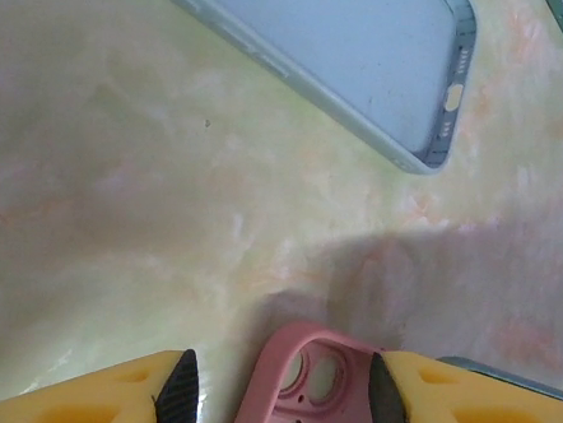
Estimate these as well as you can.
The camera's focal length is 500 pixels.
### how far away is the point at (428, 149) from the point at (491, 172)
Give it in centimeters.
5.7 centimeters

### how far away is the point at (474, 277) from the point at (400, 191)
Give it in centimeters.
7.0 centimeters

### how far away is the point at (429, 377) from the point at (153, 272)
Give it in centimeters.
6.8 centimeters

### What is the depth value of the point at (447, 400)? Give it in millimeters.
72 millimeters

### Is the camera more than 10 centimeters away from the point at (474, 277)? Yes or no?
Yes

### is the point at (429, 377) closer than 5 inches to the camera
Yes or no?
Yes

